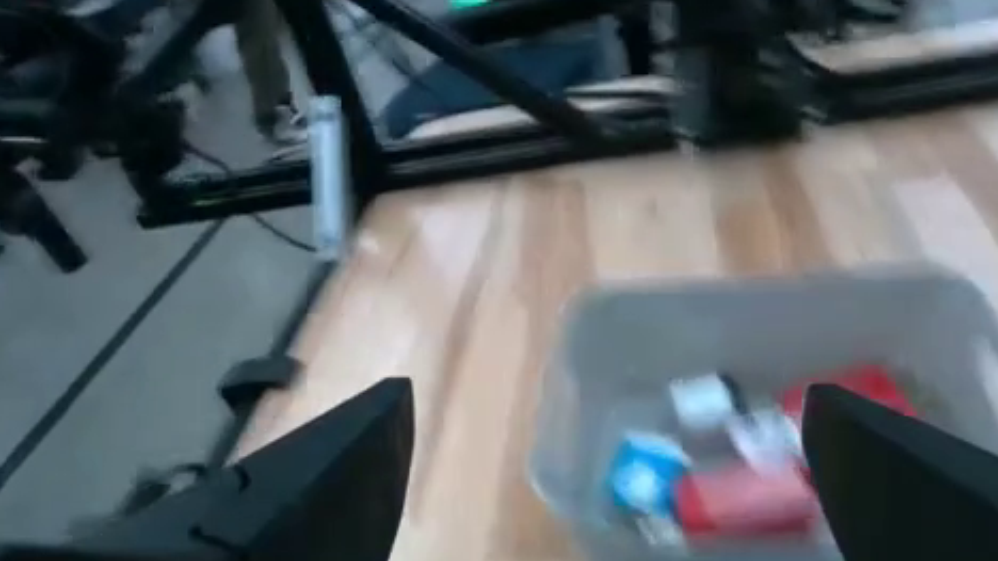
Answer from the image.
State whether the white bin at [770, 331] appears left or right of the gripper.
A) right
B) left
A
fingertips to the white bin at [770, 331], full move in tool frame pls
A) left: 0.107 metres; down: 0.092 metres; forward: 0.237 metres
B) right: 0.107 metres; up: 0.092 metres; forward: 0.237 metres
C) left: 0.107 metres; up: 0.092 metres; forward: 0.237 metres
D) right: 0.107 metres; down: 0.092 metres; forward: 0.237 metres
D
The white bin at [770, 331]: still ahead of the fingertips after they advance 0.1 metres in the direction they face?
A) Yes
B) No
A
